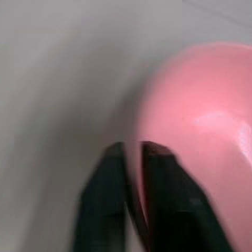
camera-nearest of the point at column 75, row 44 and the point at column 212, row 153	The point at column 212, row 153.
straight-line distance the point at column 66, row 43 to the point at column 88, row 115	6.9cm.
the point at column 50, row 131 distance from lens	13.3cm.
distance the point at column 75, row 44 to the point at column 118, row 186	14.2cm.
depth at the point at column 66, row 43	16.8cm.
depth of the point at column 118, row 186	6.5cm.
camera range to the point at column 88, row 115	14.5cm.
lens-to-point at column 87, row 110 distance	14.7cm.
